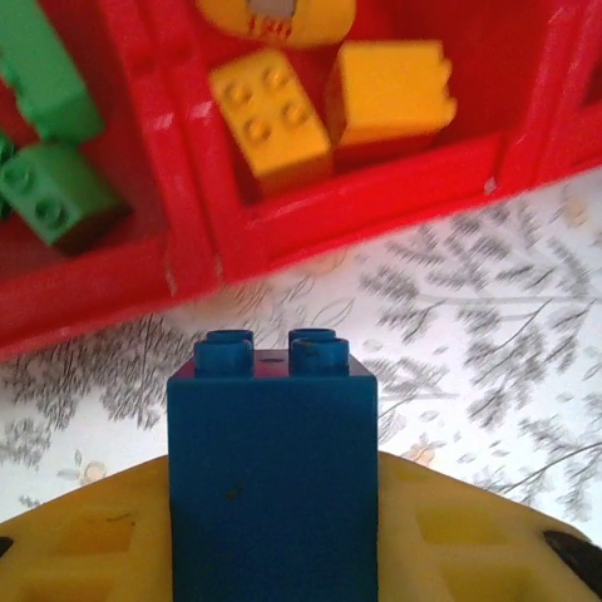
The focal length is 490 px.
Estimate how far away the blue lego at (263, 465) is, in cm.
7.3
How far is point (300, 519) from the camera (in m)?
0.073
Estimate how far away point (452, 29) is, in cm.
18.2
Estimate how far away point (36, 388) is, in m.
0.187
